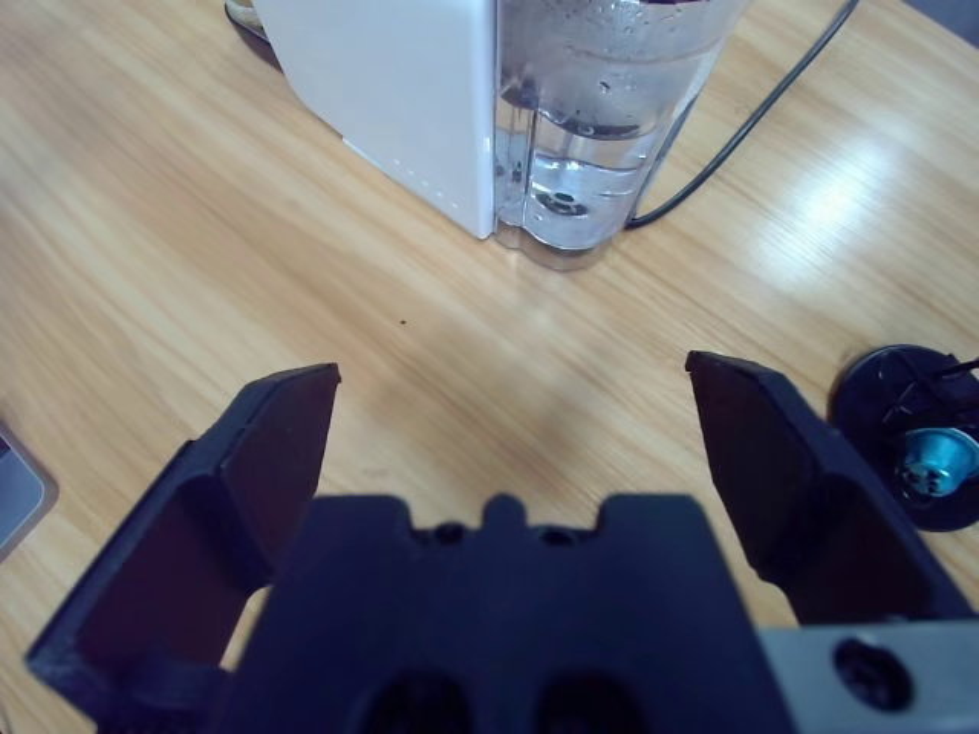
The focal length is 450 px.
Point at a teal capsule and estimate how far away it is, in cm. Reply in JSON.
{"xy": [929, 461], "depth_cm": 22.8}
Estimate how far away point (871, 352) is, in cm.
27.4
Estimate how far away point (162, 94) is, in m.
0.320
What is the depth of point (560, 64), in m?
0.162
